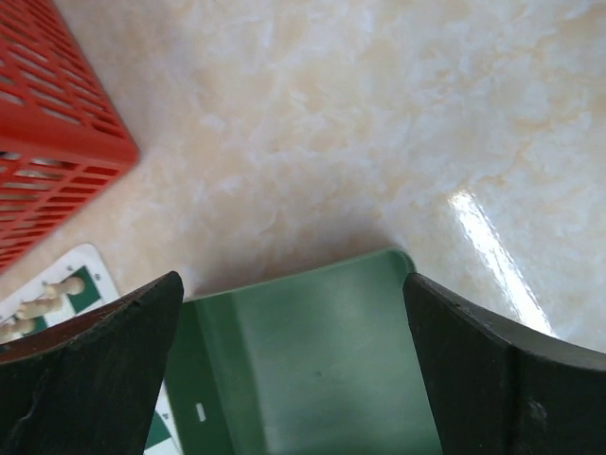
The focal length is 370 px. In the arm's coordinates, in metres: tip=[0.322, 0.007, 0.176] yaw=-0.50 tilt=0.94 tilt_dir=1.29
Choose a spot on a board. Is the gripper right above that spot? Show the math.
Board: pixel (82, 263)
Where the gripper would land: (350, 262)
Error right in the picture ~ -0.264 m
Error up in the picture ~ -0.007 m
Picture right, in the arm's axes = (cos(yaw), sin(yaw)) = (cos(-0.50), sin(-0.50)) = (0.878, -0.479)
Picture up, in the arm's axes = (-sin(yaw), cos(yaw)) = (0.479, 0.878)
Move = error right * picture right + error up * picture up = -0.264 * (0.878, -0.479) + (-0.007) * (0.479, 0.878) = (-0.235, 0.120) m
Goal = tip + move = (0.322, 0.007) + (-0.235, 0.120) = (0.087, 0.127) m
Length of the move = sqrt((-0.235)**2 + 0.120**2) = 0.264 m
Lined up (within 0.02 m)? 0.264 >= 0.02, so no
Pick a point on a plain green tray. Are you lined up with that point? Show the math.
Plain green tray: pixel (297, 364)
Where the gripper would land: (350, 262)
Error right in the picture ~ -0.046 m
Error up in the picture ~ -0.088 m
Picture right, in the arm's axes = (cos(yaw), sin(yaw)) = (cos(-0.50), sin(-0.50)) = (0.878, -0.479)
Picture up, in the arm's axes = (-sin(yaw), cos(yaw)) = (0.479, 0.878)
Move = error right * picture right + error up * picture up = -0.046 * (0.878, -0.479) + (-0.088) * (0.479, 0.878) = (-0.083, -0.055) m
Goal = tip + move = (0.322, 0.007) + (-0.083, -0.055) = (0.239, -0.048) m
Length of the move = sqrt((-0.083)**2 + (-0.055)**2) = 0.100 m
Lined up (within 0.02 m)? 0.100 >= 0.02, so no
